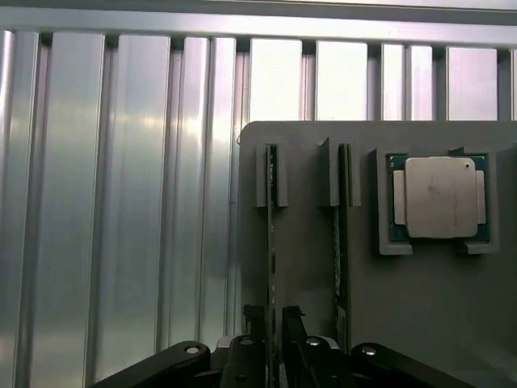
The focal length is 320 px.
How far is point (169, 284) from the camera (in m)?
0.183
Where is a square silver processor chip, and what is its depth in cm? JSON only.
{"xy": [440, 198], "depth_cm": 16.6}
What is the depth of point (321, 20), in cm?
19.2
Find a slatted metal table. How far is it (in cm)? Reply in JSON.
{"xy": [122, 203], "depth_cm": 18.4}
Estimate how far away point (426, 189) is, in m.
0.166
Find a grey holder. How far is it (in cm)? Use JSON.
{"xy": [311, 267], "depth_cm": 17.7}
